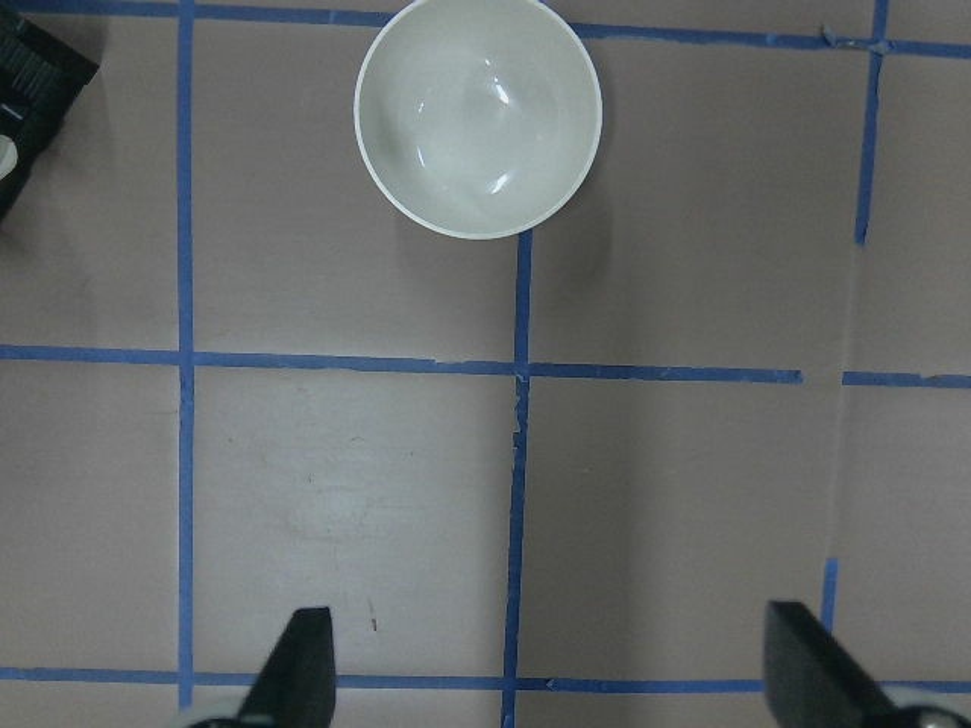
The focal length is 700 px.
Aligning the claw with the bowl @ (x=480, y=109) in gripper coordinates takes 1.9 centimetres to the left and 20.1 centimetres up.
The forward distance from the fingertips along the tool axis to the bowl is 35.3 centimetres.
